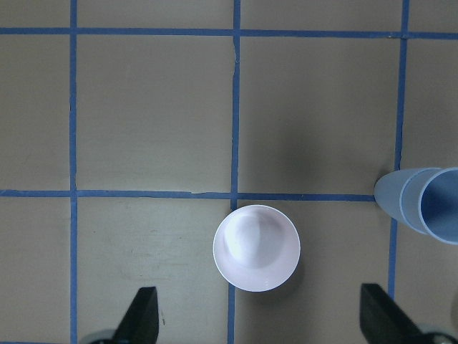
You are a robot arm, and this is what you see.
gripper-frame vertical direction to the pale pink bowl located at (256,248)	down
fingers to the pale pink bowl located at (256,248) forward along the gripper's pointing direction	12.5 in
